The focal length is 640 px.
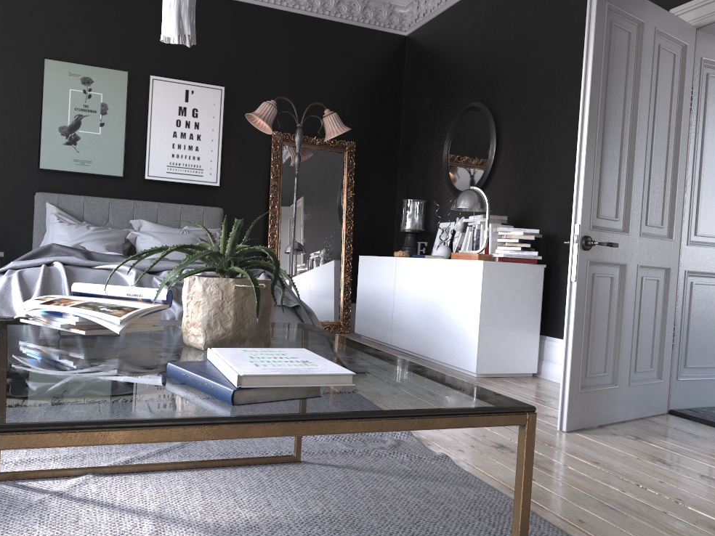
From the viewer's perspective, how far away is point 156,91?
6.59 meters

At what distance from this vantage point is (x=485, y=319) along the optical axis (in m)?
4.79

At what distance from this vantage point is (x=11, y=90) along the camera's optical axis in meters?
6.14

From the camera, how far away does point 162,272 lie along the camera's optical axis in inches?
173

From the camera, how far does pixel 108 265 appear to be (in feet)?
13.7

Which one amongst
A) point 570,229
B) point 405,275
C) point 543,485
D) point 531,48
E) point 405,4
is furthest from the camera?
point 405,4

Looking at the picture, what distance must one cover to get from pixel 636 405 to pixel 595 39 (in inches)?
80.8

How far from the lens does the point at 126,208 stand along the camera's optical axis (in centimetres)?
641

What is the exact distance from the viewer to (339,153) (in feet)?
24.2

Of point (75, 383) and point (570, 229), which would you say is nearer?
point (75, 383)

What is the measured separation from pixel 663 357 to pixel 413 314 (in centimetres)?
228

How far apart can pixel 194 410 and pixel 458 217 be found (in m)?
4.97

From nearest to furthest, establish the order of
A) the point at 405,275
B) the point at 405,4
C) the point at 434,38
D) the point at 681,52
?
the point at 681,52, the point at 405,275, the point at 434,38, the point at 405,4

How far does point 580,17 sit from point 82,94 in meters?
4.61

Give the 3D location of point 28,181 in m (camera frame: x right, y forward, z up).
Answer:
(-3.18, 6.22, 0.84)

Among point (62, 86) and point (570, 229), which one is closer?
point (570, 229)

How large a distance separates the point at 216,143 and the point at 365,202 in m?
1.84

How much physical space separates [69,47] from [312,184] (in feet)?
9.11

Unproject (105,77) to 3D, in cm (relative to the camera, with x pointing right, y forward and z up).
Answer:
(-250, 641, 189)

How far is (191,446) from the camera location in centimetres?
268

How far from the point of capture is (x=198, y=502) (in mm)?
2082

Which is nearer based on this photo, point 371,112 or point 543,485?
point 543,485

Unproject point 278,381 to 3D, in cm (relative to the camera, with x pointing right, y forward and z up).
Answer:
(-14, 113, -20)
